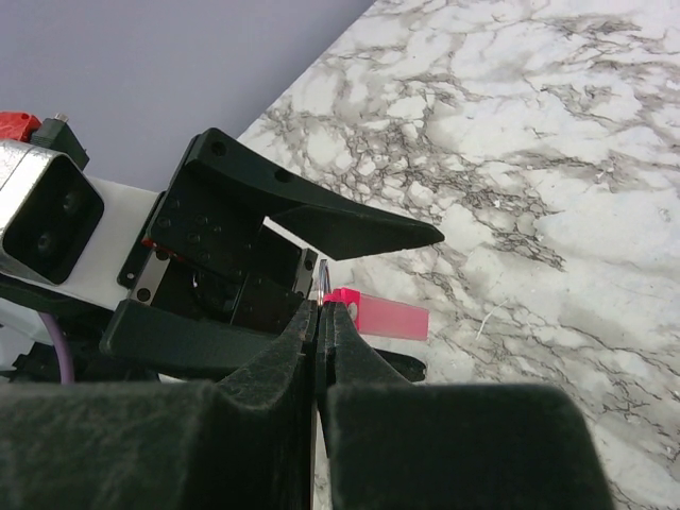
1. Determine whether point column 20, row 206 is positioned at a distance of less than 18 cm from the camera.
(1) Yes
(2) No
1
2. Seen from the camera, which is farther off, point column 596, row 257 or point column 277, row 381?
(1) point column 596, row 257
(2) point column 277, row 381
1
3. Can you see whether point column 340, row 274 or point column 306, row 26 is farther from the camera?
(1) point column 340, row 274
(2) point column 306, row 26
2
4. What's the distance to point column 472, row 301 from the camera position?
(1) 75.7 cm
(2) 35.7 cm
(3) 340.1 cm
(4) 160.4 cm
2
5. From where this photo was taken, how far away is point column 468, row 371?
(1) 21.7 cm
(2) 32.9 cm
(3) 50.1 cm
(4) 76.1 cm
2
